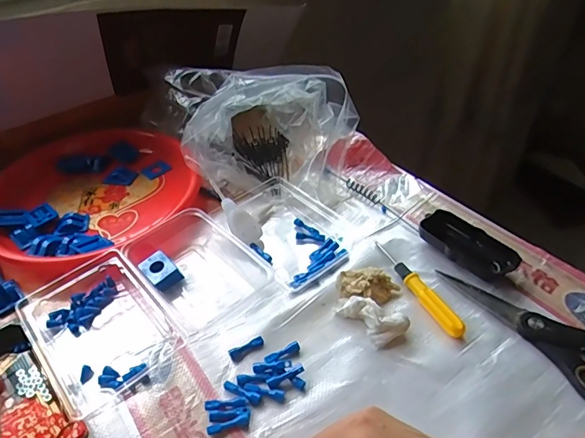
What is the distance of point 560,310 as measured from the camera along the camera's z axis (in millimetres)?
484

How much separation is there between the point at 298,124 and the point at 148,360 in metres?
0.391

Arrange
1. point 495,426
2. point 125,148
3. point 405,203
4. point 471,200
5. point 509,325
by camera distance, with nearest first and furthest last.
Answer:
point 495,426
point 509,325
point 405,203
point 125,148
point 471,200

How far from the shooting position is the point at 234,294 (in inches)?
19.65

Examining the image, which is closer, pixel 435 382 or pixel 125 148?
pixel 435 382

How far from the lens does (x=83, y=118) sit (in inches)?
29.62

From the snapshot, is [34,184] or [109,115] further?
[109,115]

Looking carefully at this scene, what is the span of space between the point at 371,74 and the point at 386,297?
128.7cm

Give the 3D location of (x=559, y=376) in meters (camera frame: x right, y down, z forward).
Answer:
(0.244, 0.145, 0.424)

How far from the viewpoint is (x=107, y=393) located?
412 millimetres

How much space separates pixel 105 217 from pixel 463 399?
48.5cm

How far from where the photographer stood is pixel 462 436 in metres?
0.380

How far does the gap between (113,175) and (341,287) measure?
0.394 metres

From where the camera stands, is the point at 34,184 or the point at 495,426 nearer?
the point at 495,426

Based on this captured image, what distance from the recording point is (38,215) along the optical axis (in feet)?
1.917

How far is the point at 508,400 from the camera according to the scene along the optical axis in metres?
0.405

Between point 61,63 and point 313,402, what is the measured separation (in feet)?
2.193

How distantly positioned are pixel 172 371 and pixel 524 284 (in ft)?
1.281

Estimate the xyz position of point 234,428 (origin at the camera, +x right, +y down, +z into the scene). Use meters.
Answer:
(-0.051, 0.183, 0.385)

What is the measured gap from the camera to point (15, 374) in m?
0.414

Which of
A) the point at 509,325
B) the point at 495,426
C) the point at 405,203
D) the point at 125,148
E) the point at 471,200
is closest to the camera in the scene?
the point at 495,426

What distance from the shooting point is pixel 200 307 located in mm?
488

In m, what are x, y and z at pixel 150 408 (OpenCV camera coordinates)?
(-0.131, 0.175, 0.400)
